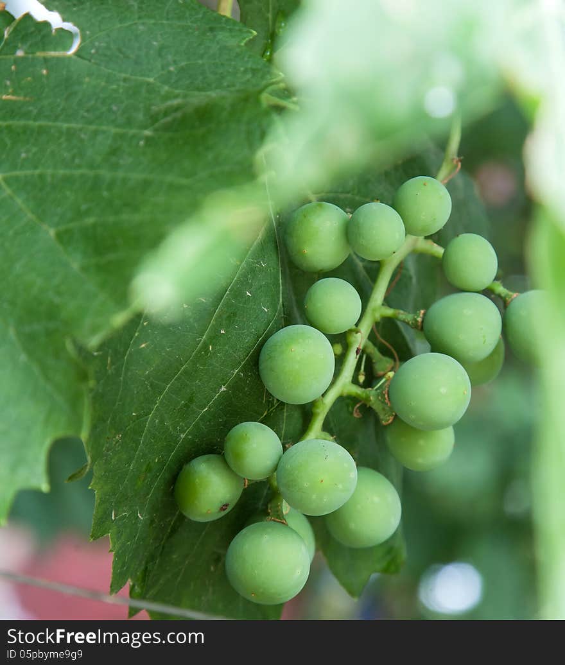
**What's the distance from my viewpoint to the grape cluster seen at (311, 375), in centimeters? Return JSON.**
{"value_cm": 17.5}

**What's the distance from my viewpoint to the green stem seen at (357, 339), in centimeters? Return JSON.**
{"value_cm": 18.5}

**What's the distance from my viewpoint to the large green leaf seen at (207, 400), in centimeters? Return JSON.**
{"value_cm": 18.0}

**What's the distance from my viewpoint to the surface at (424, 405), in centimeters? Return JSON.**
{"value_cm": 17.7}

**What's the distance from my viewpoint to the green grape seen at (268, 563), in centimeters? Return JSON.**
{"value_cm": 17.3}

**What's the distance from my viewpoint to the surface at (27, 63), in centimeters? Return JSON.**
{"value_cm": 16.6}

